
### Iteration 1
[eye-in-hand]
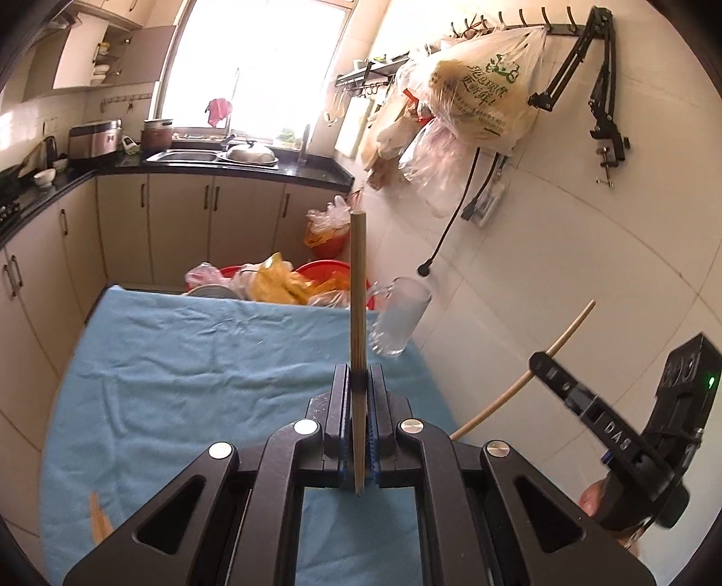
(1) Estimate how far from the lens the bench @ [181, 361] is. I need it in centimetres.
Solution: 38.8 centimetres.

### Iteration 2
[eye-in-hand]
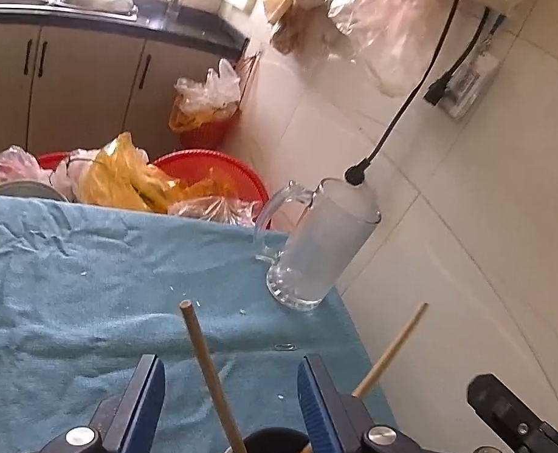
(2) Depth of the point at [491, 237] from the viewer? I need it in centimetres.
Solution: 44.1 centimetres.
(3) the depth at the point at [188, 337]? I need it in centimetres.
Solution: 35.1 centimetres.
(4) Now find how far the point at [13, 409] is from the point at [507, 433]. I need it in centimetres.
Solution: 33.5 centimetres.

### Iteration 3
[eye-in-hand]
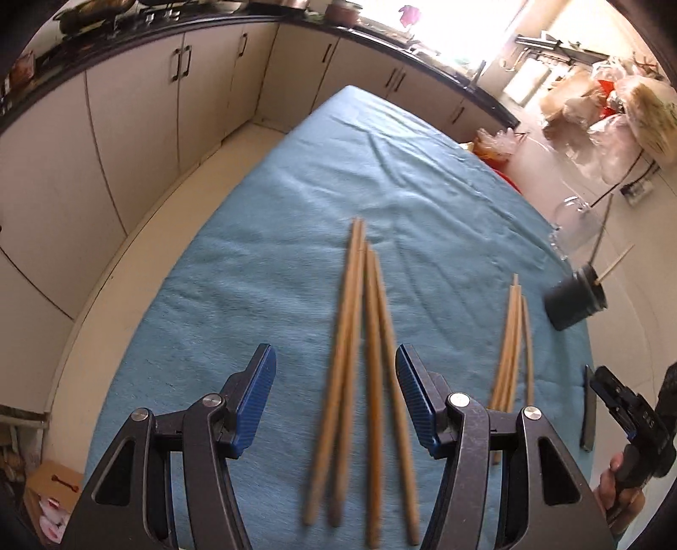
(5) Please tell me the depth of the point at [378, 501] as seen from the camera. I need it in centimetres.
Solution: 11.9 centimetres.

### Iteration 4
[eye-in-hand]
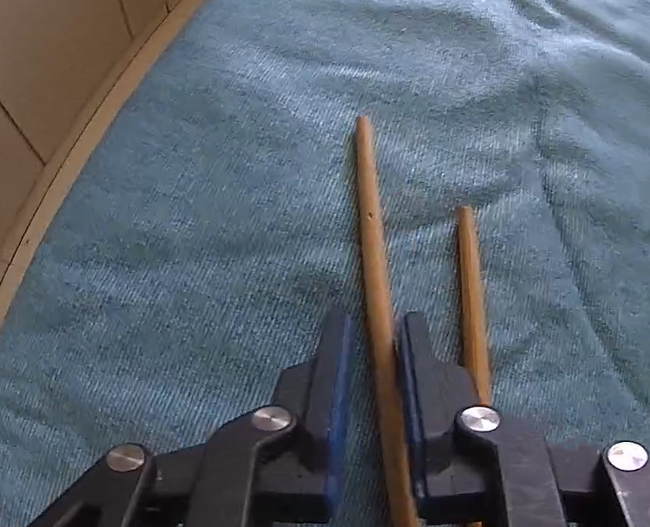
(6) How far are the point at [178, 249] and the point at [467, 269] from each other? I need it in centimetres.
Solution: 8.6 centimetres.
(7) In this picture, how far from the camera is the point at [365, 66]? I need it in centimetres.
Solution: 16.6 centimetres.
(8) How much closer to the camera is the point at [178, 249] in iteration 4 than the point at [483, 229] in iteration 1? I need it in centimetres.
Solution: 44.4 centimetres.
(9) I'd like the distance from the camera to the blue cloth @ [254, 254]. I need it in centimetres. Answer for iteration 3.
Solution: 17.8 centimetres.

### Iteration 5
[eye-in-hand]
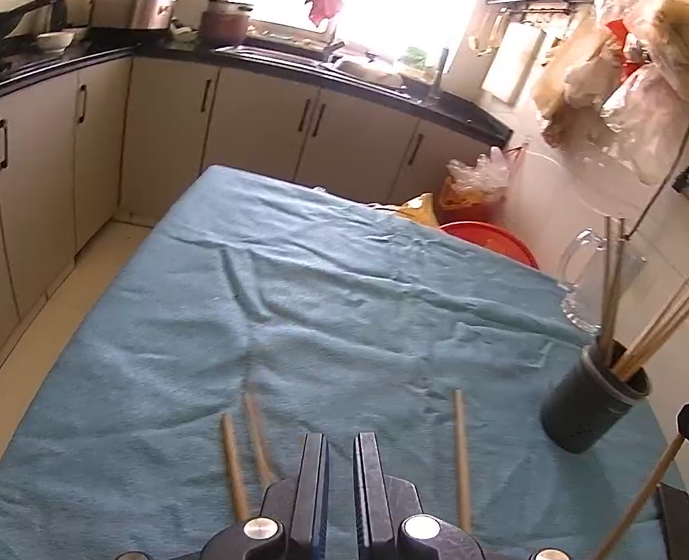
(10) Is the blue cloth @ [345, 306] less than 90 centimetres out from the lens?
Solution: Yes.
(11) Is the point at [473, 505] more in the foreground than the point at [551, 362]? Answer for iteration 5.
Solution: Yes.
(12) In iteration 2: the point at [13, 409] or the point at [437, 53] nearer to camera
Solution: The point at [13, 409].
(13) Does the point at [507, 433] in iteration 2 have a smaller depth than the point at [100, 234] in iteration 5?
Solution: Yes.
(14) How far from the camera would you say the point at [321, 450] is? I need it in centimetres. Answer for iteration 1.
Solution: 7.2 centimetres.
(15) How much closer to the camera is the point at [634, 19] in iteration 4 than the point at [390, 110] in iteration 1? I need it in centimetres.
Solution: 66.1 centimetres.
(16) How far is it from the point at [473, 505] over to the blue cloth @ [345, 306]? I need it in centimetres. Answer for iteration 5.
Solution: 23.3 centimetres.
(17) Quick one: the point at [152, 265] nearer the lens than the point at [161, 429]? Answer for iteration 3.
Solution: No.
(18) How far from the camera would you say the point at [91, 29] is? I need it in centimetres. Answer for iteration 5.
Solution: 117.9 centimetres.
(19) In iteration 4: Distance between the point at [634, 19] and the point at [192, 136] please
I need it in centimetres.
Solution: 23.7 centimetres.
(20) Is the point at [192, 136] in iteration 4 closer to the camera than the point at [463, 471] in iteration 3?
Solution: No.
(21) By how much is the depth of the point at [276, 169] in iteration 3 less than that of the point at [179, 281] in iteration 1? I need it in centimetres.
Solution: 116.1 centimetres.
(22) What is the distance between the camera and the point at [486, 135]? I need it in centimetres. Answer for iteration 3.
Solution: 100.0 centimetres.
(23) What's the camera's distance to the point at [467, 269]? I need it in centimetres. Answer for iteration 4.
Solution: 13.7 centimetres.
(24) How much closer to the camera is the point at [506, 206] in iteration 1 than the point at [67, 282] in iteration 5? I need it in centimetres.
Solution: 76.9 centimetres.
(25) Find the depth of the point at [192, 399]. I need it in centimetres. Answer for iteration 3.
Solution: 12.0 centimetres.
